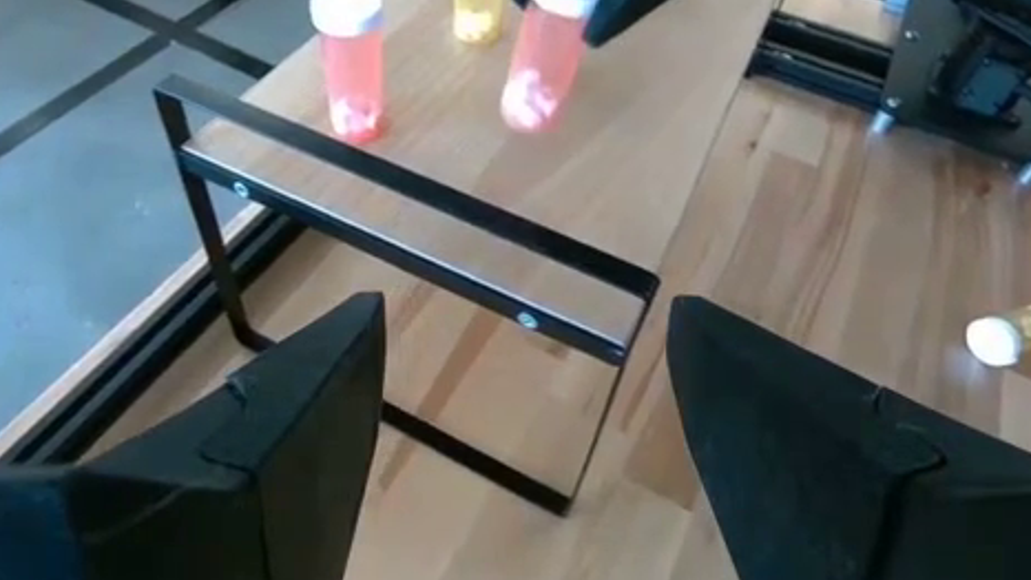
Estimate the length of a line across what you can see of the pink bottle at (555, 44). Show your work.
Real span ≈ 2.4 cm
Opposite edges: (520, 33), (583, 54)
Span in the image = √((583 − 520)² + (54 − 33)²) = 66 px
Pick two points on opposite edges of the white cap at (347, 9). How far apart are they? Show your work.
Real span ≈ 2.6 cm
Opposite edges: (310, 9), (381, 9)
Span in the image = 381 − 310 = 71 px
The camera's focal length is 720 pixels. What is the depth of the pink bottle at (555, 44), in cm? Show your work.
Depth = focal length × real span ÷ span in the image = 720 × 2.4 ÷ 66 = 26.2 cm
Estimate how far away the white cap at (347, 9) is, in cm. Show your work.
Depth = focal length × real span ÷ span in the image = 720 × 2.6 ÷ 71 = 26.4 cm
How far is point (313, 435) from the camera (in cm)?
7.0
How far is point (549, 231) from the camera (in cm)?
23.4
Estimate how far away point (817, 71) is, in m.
0.579
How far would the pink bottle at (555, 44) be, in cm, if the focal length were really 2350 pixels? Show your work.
Depth = focal length × real span ÷ span in the image = 2350 × 2.4 ÷ 66 = 85.5 cm
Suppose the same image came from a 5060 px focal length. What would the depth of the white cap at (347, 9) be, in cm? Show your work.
Depth = focal length × real span ÷ span in the image = 5060 × 2.6 ÷ 71 = 185.3 cm
